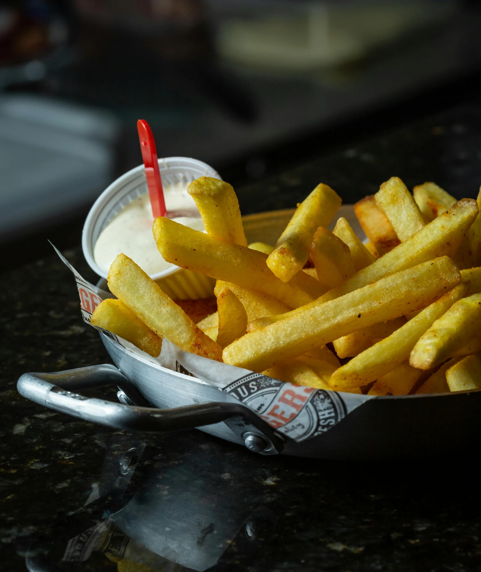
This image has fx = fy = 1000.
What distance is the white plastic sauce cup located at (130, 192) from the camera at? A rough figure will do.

50 centimetres

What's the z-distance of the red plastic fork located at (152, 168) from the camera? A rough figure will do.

45 centimetres

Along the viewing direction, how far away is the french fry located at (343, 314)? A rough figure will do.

36 centimetres

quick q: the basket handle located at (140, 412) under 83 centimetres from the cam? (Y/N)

Y

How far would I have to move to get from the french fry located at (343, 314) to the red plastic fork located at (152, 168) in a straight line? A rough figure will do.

13 centimetres

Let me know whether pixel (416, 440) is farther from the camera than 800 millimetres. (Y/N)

N

